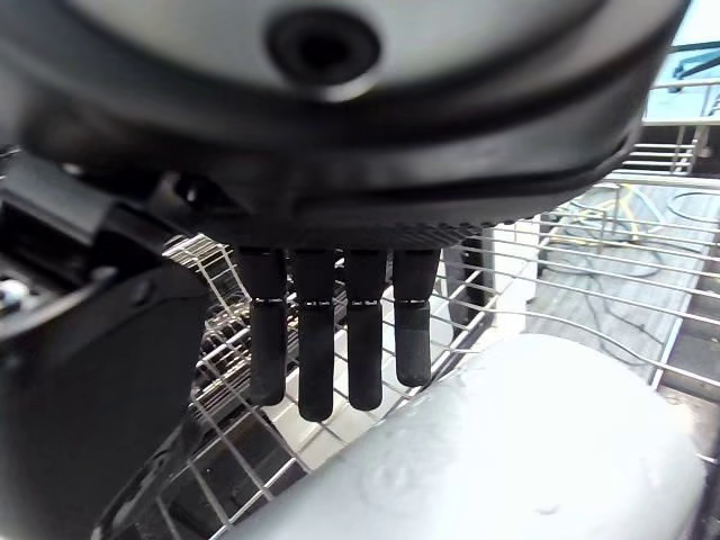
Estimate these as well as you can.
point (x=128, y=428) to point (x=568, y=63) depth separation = 1.0 in.
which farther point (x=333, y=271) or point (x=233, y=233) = Point (x=333, y=271).
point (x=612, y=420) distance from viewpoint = 3.6 in.
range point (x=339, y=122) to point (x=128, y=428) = 2.9 in.
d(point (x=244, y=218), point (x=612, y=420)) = 4.2 in.
